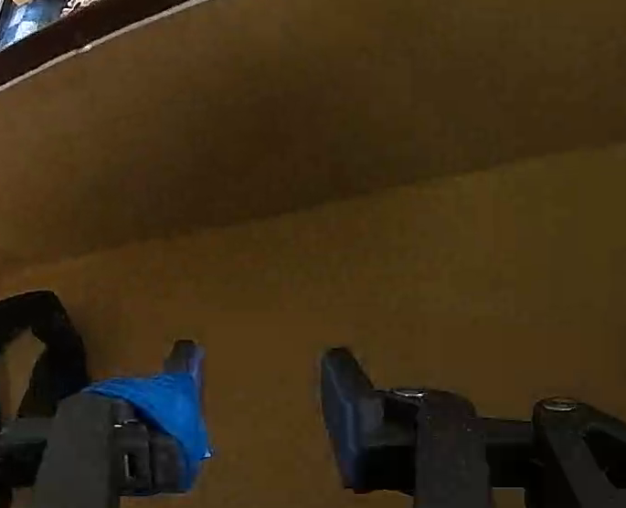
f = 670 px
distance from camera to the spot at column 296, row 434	0.223 m
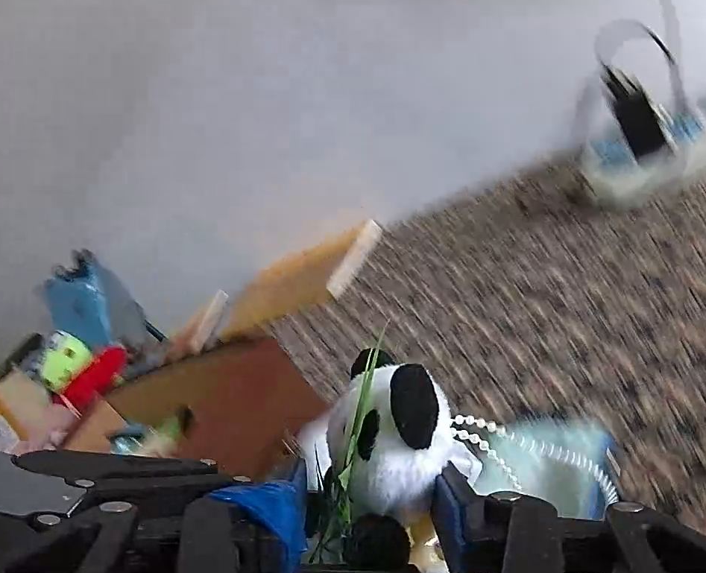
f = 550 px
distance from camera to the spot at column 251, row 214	0.951 m
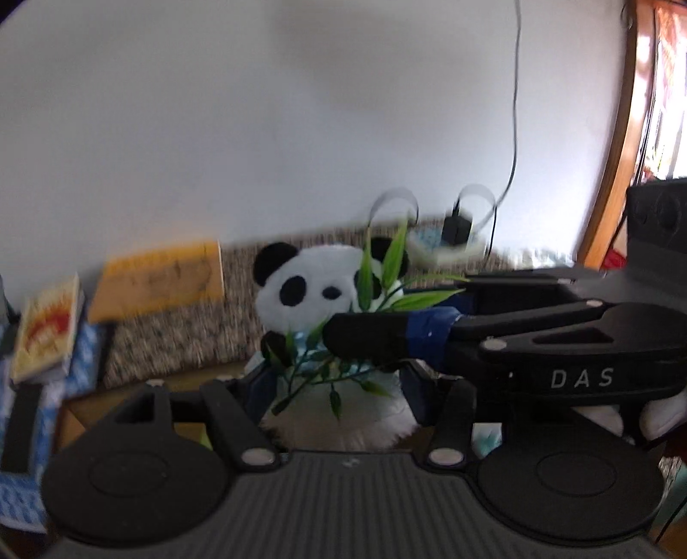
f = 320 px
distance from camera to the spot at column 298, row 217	0.662 m
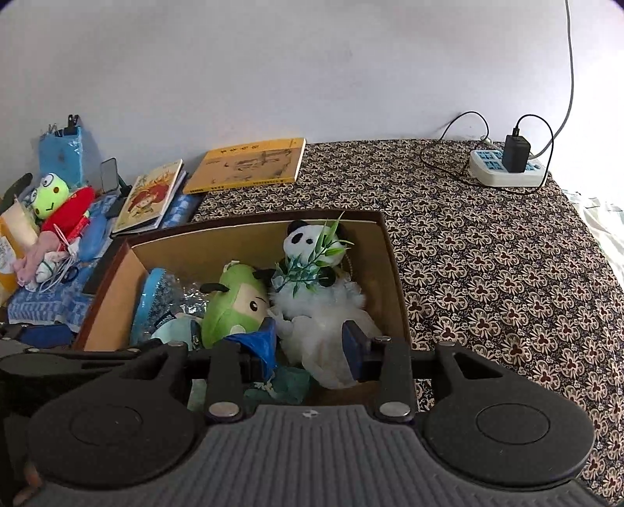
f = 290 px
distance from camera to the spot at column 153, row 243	0.331 m
